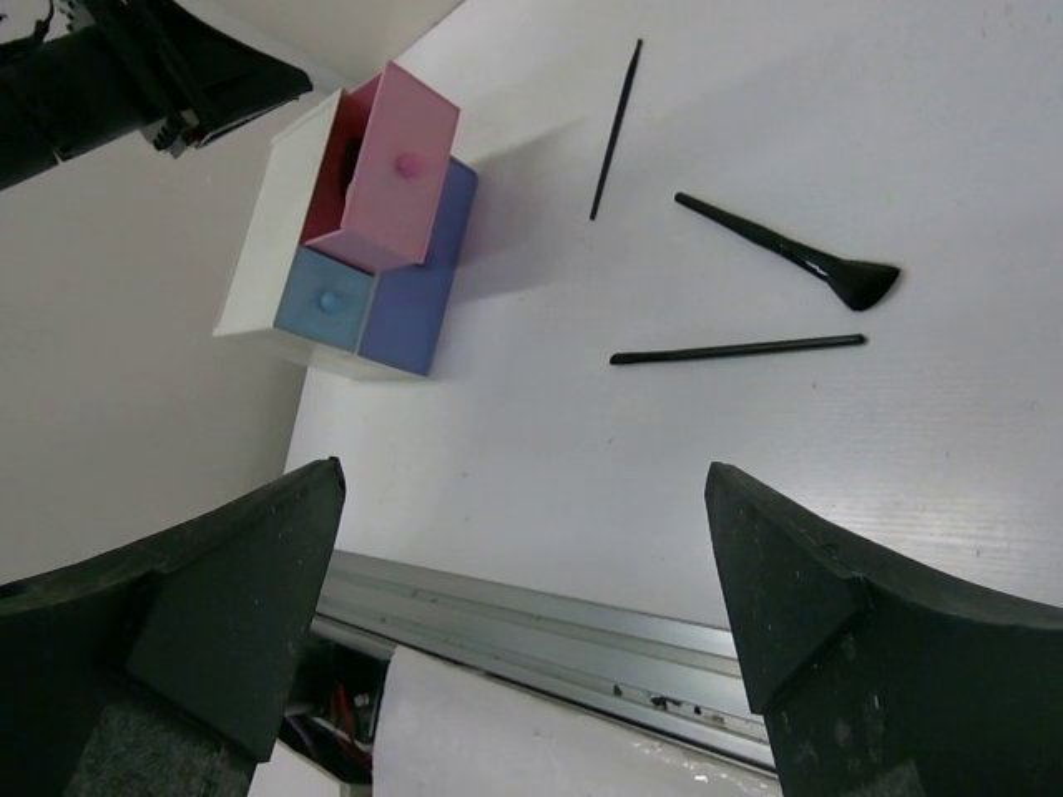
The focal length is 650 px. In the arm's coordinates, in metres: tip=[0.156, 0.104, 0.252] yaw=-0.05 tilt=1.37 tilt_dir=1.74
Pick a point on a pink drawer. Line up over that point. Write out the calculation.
Pink drawer: pixel (371, 224)
Spot straight below the gripper: (912, 575)
Gap right in the picture: about -0.299 m
Gap up in the picture: about 0.286 m
Picture right, in the arm's axes = (cos(yaw), sin(yaw)) = (cos(-0.05), sin(-0.05)) = (0.999, -0.050)
Picture up, in the arm's axes = (-sin(yaw), cos(yaw)) = (0.050, 0.999)
Move = gap right * picture right + gap up * picture up = -0.299 * (0.999, -0.050) + 0.286 * (0.050, 0.999) = (-0.284, 0.301) m
Goal = tip + move = (0.156, 0.104) + (-0.284, 0.301) = (-0.128, 0.405) m
Distance to move = sqrt((-0.284)^2 + 0.301^2) = 0.414 m
Lined up to begin with (within 0.02 m)? 0.414 >= 0.02, so no
